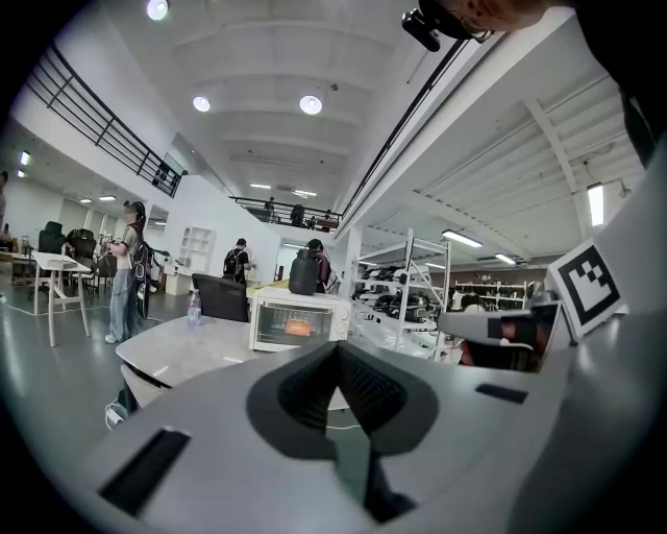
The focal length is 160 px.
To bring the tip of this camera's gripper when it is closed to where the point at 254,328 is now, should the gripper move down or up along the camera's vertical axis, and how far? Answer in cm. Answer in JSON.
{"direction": "down", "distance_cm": 21.6}

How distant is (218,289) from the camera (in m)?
1.02

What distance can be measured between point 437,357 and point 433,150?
2275 millimetres

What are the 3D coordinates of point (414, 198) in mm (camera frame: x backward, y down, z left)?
(-2323, -1098, -1337)

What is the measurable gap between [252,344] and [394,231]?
430.1cm

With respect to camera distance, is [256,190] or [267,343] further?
[256,190]

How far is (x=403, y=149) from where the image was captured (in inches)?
61.68

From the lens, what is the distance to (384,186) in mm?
2126

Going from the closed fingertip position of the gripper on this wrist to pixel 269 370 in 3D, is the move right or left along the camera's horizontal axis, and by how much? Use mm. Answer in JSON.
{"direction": "left", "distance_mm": 37}

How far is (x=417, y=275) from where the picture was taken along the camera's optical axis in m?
1.64

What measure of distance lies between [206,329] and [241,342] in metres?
0.23

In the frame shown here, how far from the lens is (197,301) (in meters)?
0.69

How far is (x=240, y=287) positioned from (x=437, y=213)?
10.089 feet

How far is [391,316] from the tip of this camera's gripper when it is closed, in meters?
1.93

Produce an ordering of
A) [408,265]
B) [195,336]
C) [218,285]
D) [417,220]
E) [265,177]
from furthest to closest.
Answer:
1. [265,177]
2. [417,220]
3. [408,265]
4. [218,285]
5. [195,336]

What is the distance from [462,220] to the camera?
2530 millimetres

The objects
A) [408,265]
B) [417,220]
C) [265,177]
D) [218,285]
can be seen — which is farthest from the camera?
[265,177]

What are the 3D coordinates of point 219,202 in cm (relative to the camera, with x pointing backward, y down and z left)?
(-372.1, -176.8, 325.9)

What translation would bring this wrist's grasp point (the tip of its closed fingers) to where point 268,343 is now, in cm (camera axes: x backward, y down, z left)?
(-50.9, 29.5, 29.6)

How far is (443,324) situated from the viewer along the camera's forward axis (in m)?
0.14

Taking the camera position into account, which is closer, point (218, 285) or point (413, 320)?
point (218, 285)

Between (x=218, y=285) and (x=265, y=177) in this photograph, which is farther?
(x=265, y=177)

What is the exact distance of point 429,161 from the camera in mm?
1324

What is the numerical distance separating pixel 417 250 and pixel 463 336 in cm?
191.7

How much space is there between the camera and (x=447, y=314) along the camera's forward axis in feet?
0.47

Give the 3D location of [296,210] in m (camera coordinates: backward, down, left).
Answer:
(-5.930, -2.165, 1.472)

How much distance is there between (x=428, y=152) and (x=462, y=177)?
3.318ft
